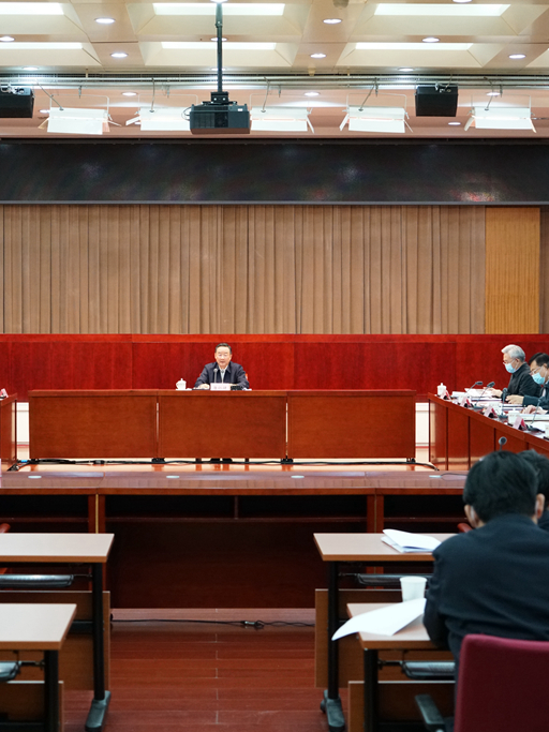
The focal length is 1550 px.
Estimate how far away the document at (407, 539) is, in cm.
623.4
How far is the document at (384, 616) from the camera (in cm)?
444.6
